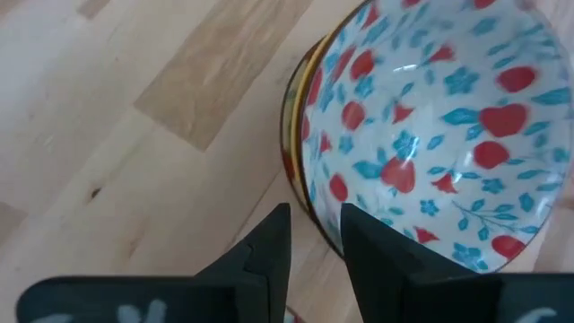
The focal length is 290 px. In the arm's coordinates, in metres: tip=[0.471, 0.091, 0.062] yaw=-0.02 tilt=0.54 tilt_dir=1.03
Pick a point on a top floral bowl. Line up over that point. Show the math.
Top floral bowl: pixel (439, 115)
Where the gripper would land: (317, 214)
Error right in the picture ≈ 0.072 m
Error up in the picture ≈ 0.047 m
Picture right, in the arm's axes = (cos(yaw), sin(yaw)) = (cos(-0.02), sin(-0.02)) = (1.000, -0.020)
Picture up, in the arm's axes = (-sin(yaw), cos(yaw)) = (0.020, 1.000)
Move = error right * picture right + error up * picture up = 0.072 * (1.000, -0.020) + 0.047 * (0.020, 1.000) = (0.073, 0.046) m
Goal = tip + move = (0.471, 0.091) + (0.073, 0.046) = (0.544, 0.137) m
Length of the move = sqrt(0.073^2 + 0.046^2) = 0.086 m
Already lined up (within 0.02 m)? 0.086 >= 0.02, so no
